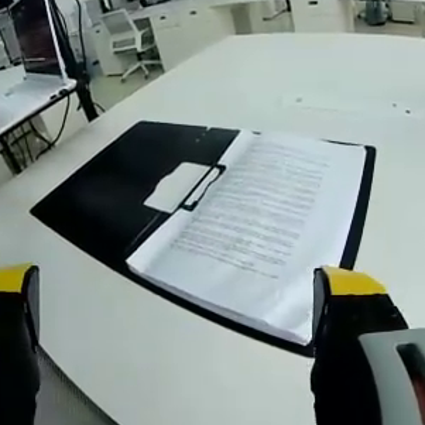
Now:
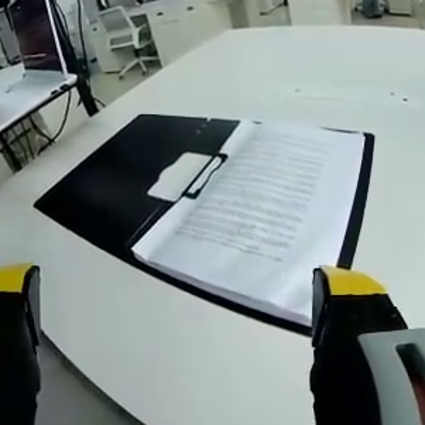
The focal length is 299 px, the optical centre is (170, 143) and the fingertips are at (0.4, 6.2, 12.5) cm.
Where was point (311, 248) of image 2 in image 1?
[308, 263]
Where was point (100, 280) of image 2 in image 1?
[95, 289]
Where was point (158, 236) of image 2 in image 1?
[154, 248]
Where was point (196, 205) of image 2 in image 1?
[193, 218]
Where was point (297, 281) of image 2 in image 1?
[291, 300]
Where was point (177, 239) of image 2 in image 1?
[172, 252]
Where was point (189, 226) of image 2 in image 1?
[185, 239]
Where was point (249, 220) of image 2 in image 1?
[245, 235]
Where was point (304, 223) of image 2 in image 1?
[300, 239]
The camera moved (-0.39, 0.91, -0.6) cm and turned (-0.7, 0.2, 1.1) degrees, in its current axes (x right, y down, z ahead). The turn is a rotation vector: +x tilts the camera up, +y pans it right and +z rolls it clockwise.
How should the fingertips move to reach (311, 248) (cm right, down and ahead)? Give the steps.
In image 1: (308, 263)
Lens distortion: too large to triangulate
Estimated depth ≈ 25.9 cm
Right of the camera ≈ 13.9 cm
Down from the camera ≈ 10.4 cm
From the fingertips = (right, down, depth) - fingertips = (13.9, 10.4, 25.9) - (0.4, 6.2, 12.5) = (13.5, 4.2, 13.4) cm
Between the fingers? no
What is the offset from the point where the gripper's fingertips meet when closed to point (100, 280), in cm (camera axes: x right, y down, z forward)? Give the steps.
In image 1: (95, 289)
Lens distortion: too large to triangulate
Estimated depth ≈ 31.7 cm
Right of the camera ≈ -8.2 cm
Down from the camera ≈ 16.0 cm
From the fingertips = (right, down, depth) - fingertips = (-8.2, 16.0, 31.7) - (0.4, 6.2, 12.5) = (-8.6, 9.8, 19.2) cm
Between the fingers? no
